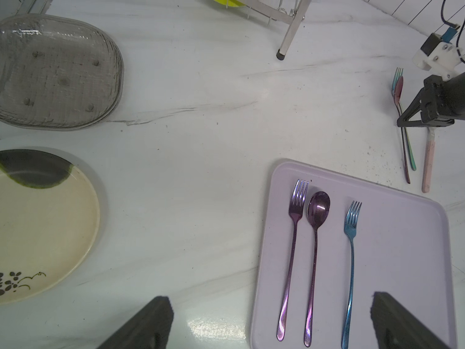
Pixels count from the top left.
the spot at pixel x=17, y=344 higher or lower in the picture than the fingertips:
lower
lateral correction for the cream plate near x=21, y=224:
left
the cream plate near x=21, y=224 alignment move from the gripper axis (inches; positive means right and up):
-10.3, -2.0
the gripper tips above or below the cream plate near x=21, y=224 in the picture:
below
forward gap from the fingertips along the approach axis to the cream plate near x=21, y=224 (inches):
4.8
